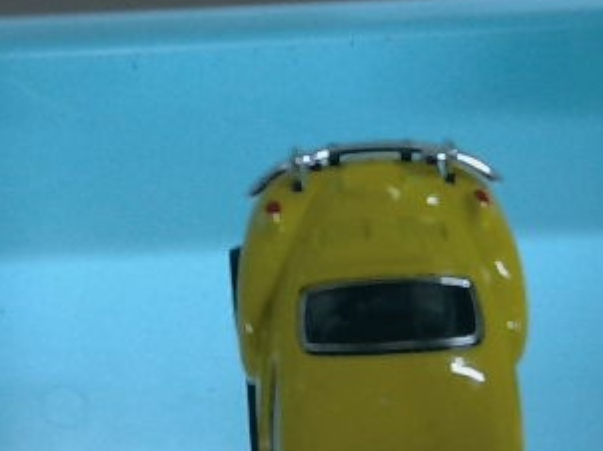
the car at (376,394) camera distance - 12.9cm
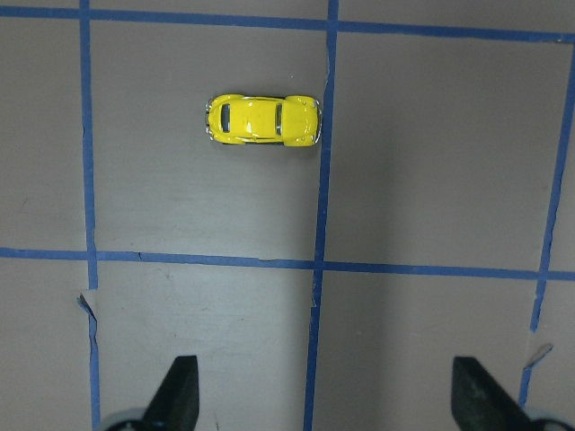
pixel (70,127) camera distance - 41.8cm
